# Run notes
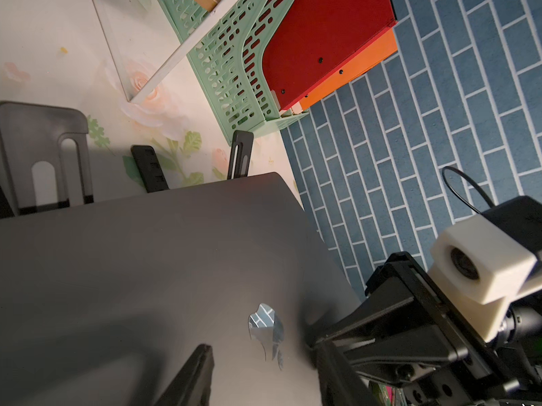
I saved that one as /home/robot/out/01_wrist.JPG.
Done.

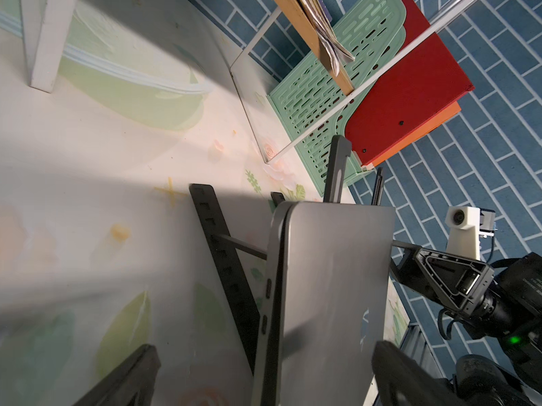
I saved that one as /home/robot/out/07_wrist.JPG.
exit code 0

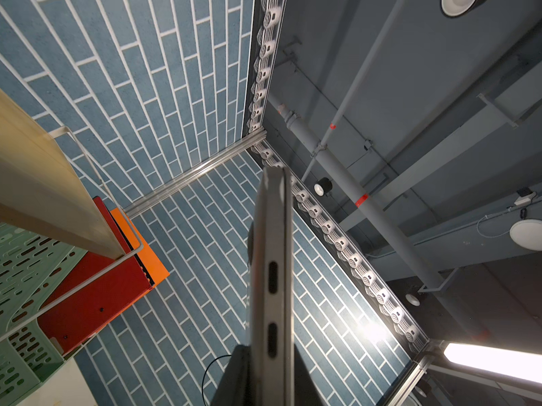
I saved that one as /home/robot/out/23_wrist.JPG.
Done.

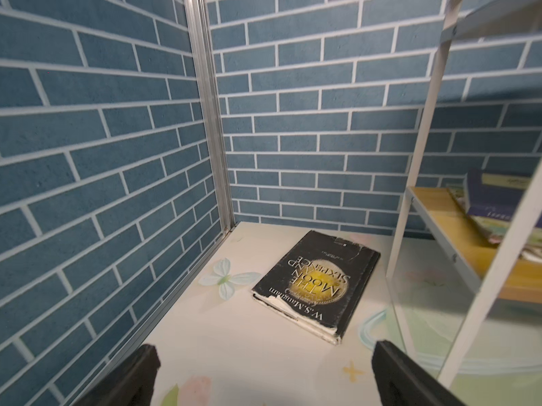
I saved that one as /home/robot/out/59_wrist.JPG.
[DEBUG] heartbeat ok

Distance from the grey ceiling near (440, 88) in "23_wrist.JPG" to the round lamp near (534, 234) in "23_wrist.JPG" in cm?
99.4
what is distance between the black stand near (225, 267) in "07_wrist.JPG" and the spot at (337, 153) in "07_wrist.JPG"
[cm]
13.9
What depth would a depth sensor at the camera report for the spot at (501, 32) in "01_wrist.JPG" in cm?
49.6
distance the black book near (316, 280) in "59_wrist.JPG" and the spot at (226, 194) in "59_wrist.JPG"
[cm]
33.1
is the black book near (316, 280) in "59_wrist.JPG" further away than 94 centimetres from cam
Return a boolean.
false
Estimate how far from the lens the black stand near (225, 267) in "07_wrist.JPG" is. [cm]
21.5
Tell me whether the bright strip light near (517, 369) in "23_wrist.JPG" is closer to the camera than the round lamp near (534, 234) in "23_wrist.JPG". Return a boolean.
true
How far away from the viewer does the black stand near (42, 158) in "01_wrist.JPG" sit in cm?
9.3
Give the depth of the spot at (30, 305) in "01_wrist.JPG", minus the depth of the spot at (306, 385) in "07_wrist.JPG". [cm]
-2.9
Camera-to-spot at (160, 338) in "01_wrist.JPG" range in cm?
10.0
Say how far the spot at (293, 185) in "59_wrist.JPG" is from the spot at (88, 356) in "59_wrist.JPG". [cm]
48.6
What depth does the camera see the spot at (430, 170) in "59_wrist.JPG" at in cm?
47.8
